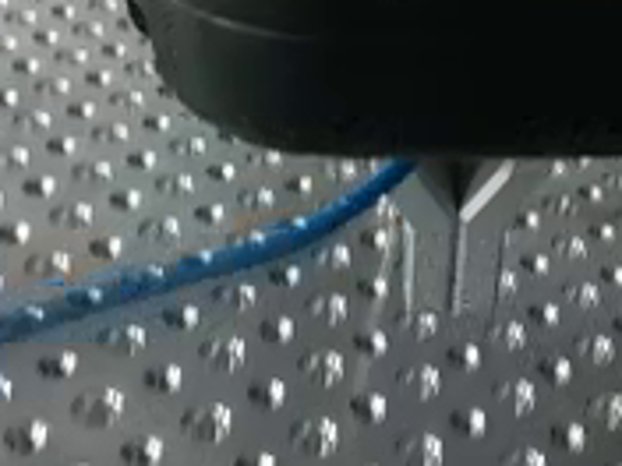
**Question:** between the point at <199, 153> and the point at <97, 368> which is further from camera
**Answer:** The point at <199, 153>

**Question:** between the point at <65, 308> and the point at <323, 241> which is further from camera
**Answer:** The point at <323, 241>

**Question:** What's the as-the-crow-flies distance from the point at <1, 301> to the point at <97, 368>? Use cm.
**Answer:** ~2.8 cm

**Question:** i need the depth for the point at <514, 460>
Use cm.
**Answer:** ~20.1 cm

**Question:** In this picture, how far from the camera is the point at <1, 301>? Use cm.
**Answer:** ~22.1 cm

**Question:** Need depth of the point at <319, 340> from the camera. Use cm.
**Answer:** ~22.3 cm

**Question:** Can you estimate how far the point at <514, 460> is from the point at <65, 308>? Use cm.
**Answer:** ~9.4 cm

